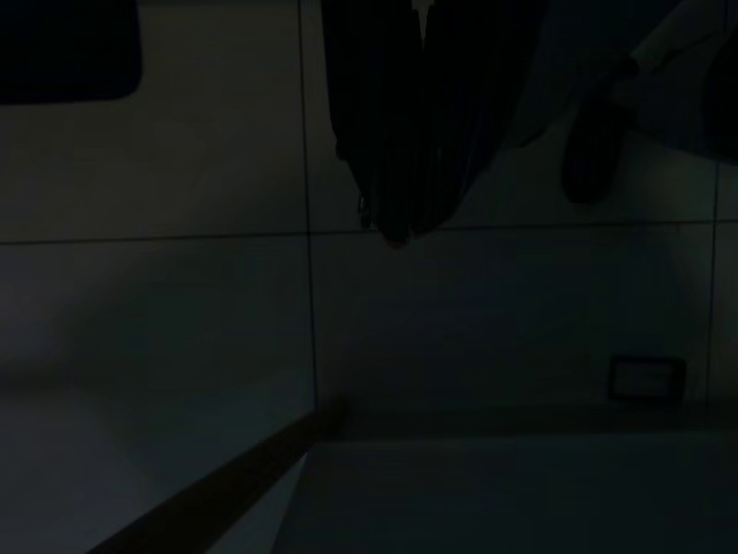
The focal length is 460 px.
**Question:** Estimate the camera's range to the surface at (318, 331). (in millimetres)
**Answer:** 692

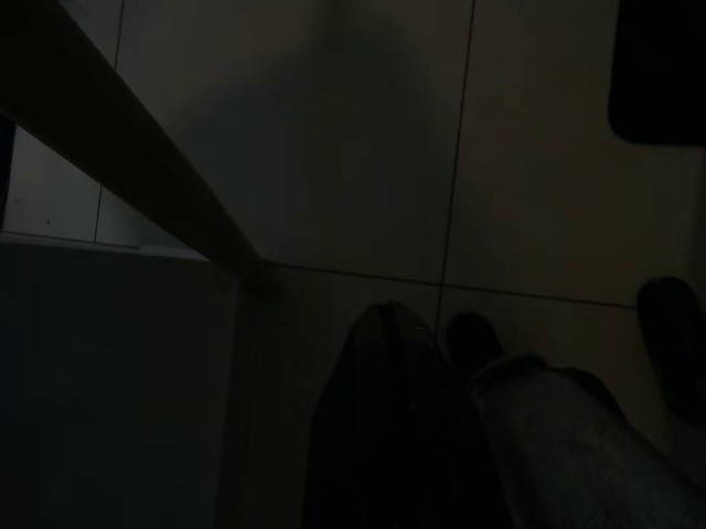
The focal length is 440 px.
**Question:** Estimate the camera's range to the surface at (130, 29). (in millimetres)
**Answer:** 729

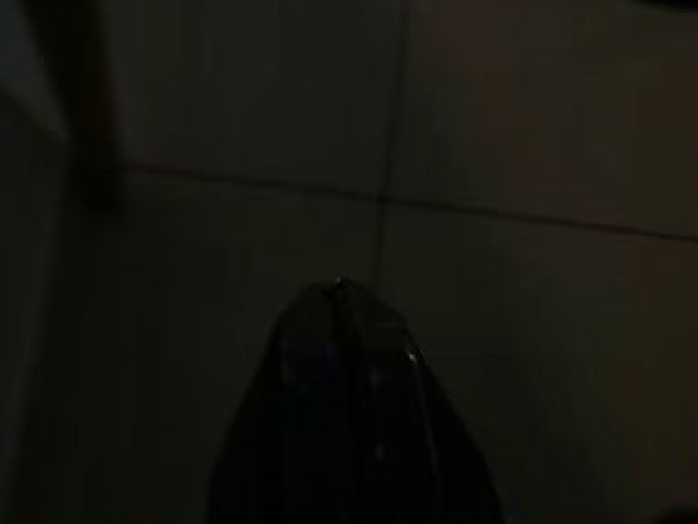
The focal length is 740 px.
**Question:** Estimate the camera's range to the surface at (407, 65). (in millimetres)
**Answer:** 751

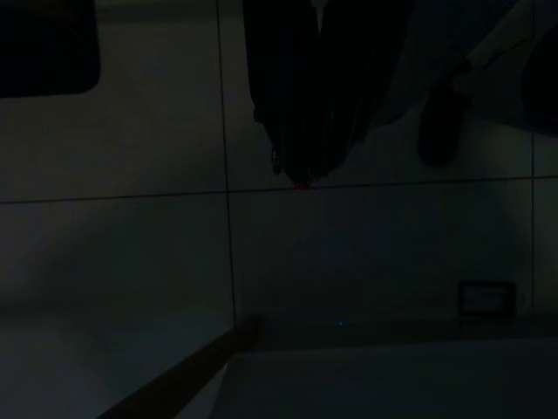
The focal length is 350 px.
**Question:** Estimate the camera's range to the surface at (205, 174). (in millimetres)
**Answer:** 668

